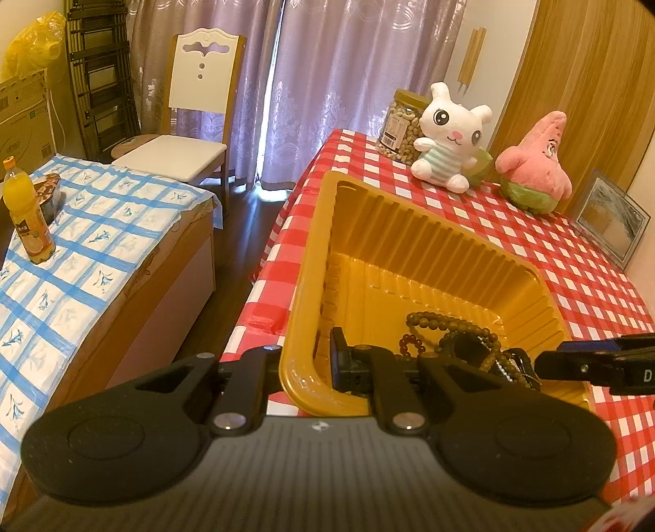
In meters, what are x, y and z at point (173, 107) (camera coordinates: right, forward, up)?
(-0.697, 1.205, 0.726)

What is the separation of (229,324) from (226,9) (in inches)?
58.77

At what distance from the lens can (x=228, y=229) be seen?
1.464 meters

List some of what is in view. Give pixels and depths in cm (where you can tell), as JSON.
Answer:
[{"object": "golden plastic tray", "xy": [409, 245], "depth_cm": 27.7}, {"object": "orange bottle", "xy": [27, 217]}, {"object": "red checked table", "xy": [573, 262], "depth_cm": 46.2}, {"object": "blue cloth", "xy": [82, 245], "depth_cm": 58.7}, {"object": "chair", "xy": [192, 122], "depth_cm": 149.4}]

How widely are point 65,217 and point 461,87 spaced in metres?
1.325

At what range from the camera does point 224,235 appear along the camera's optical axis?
4.677 feet

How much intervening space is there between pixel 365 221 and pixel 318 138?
1353mm

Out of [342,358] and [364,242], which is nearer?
[342,358]

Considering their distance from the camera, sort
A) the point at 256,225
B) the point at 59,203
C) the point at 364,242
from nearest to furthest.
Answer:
the point at 364,242
the point at 59,203
the point at 256,225

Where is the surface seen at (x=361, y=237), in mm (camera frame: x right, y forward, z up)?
(37, 275, 20)

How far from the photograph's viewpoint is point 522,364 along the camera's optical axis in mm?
205

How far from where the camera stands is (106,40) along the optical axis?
1.110 meters

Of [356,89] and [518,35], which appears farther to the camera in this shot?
[356,89]

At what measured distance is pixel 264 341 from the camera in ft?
0.728

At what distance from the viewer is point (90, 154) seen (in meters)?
1.299

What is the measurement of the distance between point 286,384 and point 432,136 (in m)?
0.500

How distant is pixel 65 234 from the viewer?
0.597 metres

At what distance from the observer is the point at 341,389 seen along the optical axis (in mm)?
98
